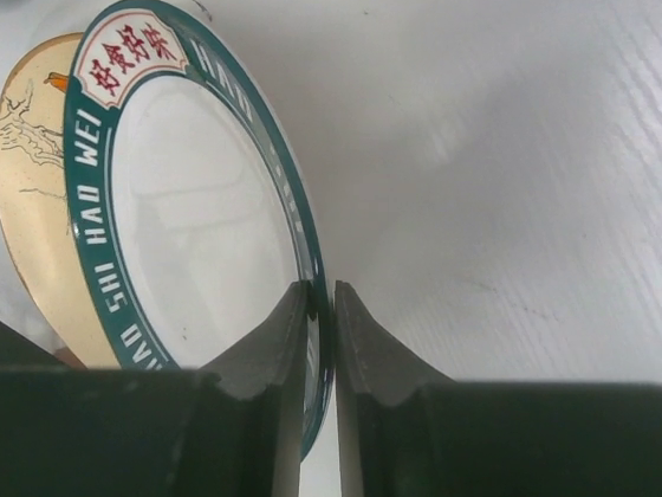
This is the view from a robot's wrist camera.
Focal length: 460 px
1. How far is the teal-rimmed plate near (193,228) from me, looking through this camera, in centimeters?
21.0
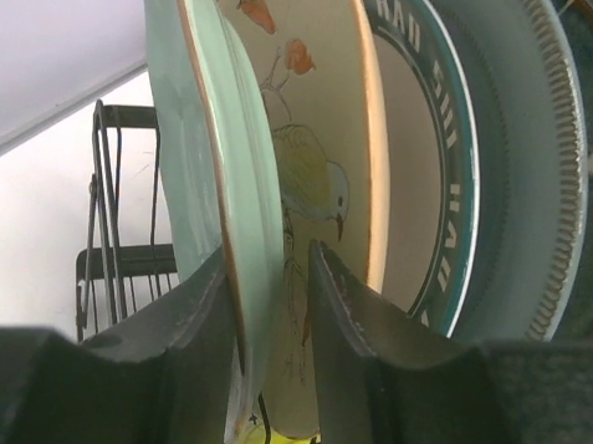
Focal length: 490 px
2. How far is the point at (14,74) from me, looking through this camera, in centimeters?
53.7
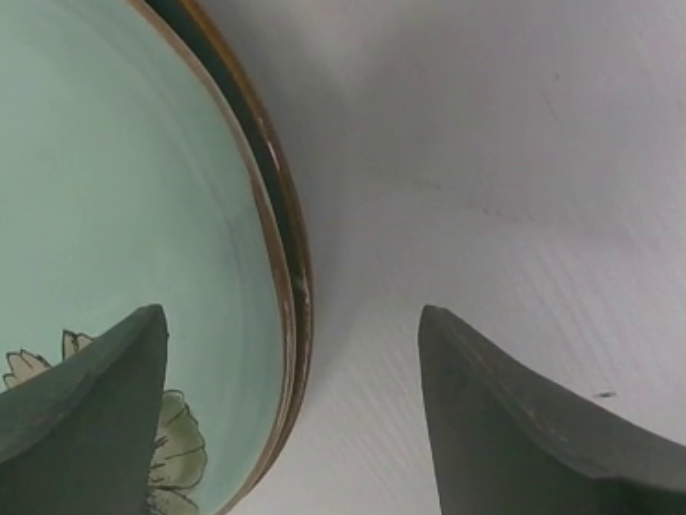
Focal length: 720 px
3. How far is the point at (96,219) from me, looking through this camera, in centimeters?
20.0
